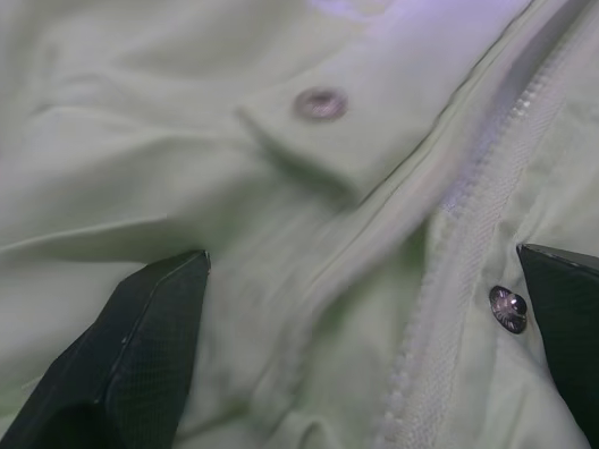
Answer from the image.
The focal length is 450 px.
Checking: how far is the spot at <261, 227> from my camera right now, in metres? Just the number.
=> 0.09
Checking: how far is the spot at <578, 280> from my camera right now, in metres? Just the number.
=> 0.08
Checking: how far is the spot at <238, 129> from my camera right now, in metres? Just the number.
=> 0.10
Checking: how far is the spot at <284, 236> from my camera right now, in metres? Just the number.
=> 0.09
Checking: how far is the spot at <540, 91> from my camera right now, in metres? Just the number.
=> 0.11
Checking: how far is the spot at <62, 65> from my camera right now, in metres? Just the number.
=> 0.11
